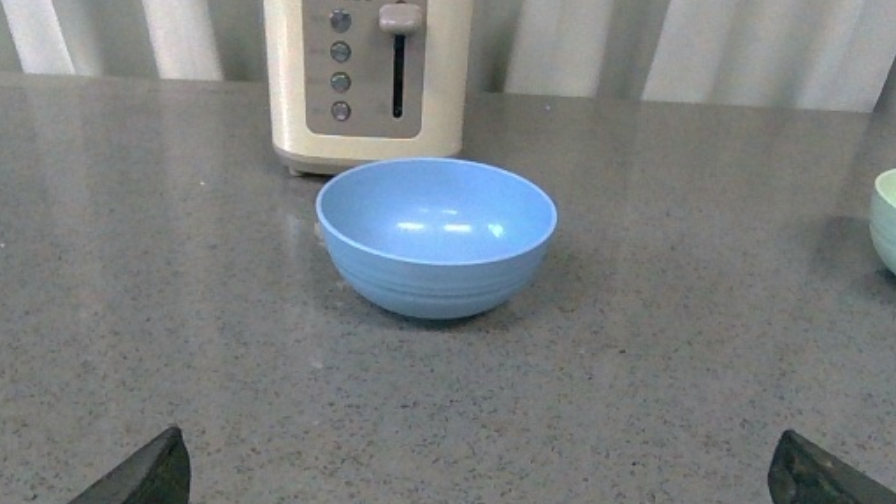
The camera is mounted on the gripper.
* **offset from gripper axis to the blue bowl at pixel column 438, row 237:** right 10 mm, then down 117 mm
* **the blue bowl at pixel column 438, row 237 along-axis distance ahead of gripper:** 335 mm
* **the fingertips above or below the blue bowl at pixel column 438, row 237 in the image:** below
